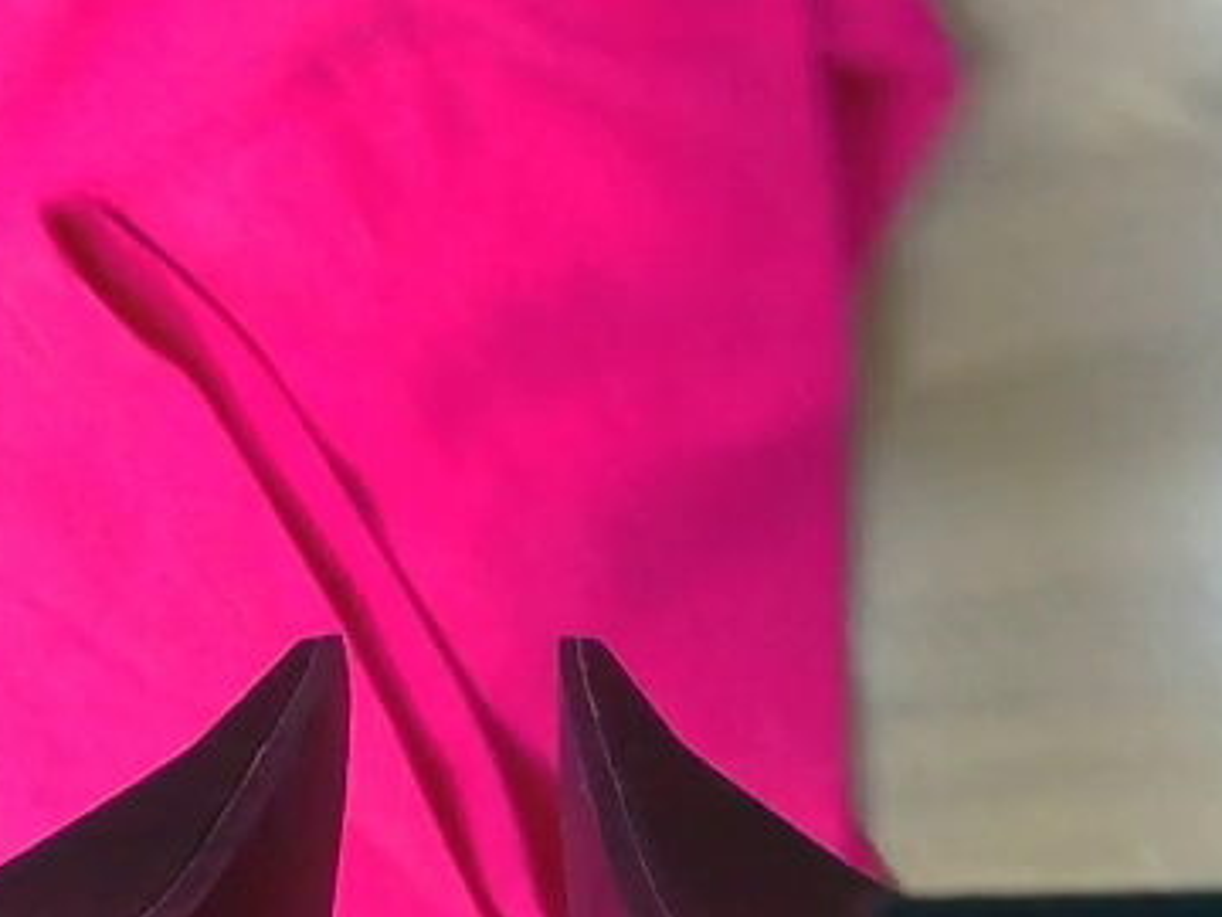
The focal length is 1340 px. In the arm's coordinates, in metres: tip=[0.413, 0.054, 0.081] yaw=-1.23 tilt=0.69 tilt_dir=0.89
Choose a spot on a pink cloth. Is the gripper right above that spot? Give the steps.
Pink cloth: pixel (459, 62)
Where the gripper would land: (621, 509)
Error right in the picture ≈ -0.022 m
Error up in the picture ≈ 0.065 m
Picture right, in the arm's axes = (cos(yaw), sin(yaw)) = (cos(-1.23), sin(-1.23)) = (0.334, -0.942)
Picture up, in the arm's axes = (-sin(yaw), cos(yaw)) = (0.942, 0.334)
Move = error right * picture right + error up * picture up = -0.022 * (0.334, -0.942) + 0.065 * (0.942, 0.334) = (0.054, 0.042) m
New position = tip + move = (0.413, 0.054) + (0.054, 0.042) = (0.467, 0.096) m
Length of the move = sqrt(0.054^2 + 0.042^2) = 0.068 m
Lined up (within 0.02 m)? 0.068 >= 0.02, so no
